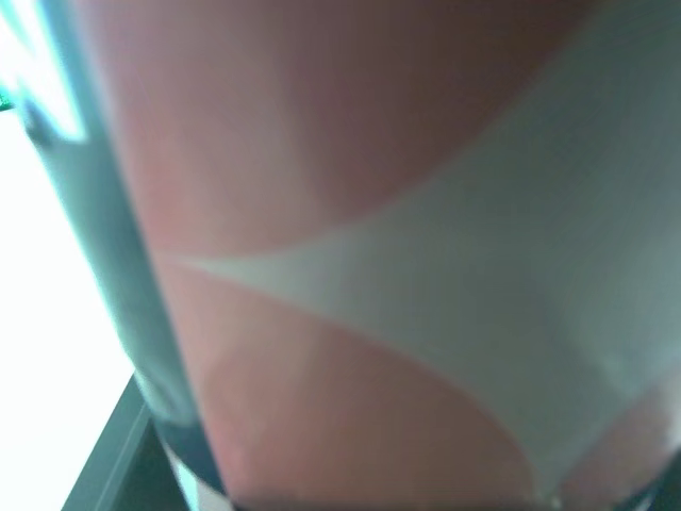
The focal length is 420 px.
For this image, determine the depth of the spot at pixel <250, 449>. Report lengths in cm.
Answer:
The camera is 8 cm from the spot at pixel <250, 449>.
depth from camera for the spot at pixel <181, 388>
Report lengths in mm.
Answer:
That's 73 mm.
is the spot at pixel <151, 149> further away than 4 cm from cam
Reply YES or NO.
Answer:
YES
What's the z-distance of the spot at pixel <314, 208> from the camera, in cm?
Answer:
The depth is 5 cm.
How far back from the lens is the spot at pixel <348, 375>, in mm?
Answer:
63 mm.
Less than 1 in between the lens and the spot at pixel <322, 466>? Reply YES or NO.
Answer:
NO
